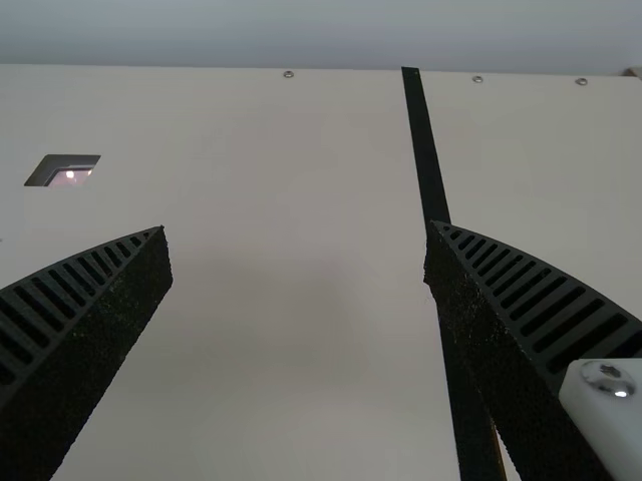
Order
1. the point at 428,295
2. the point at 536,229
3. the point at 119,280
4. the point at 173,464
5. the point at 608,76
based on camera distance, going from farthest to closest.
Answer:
the point at 608,76 > the point at 536,229 > the point at 428,295 > the point at 173,464 > the point at 119,280

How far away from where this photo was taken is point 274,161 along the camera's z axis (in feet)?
1.389

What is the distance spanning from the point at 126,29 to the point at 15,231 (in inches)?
13.94

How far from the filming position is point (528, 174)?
16.26 inches

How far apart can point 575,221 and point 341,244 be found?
8.90 inches

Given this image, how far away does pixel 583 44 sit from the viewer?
1.846 feet

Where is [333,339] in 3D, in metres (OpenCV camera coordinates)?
(0.009, 0.075, 0.297)

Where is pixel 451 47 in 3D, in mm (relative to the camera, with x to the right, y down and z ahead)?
(189, -281, 570)

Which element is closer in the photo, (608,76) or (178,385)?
(178,385)

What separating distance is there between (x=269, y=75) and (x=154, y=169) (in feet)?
0.712

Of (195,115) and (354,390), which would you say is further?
(195,115)

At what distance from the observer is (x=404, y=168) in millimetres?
417

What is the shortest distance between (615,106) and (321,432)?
0.532 m

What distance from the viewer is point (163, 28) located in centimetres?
55.6

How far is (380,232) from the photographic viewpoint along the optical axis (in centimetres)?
36.3

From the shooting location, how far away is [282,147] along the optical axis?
1.437ft

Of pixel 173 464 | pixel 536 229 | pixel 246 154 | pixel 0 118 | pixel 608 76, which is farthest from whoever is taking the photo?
pixel 608 76

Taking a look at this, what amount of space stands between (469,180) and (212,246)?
10.46 inches

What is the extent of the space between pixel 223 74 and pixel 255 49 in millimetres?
78

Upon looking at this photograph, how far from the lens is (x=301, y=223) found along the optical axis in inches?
14.50

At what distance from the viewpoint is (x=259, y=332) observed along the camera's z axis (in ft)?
0.985

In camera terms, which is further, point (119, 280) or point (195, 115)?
point (195, 115)

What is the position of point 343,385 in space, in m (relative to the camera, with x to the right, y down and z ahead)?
(0.015, 0.101, 0.275)
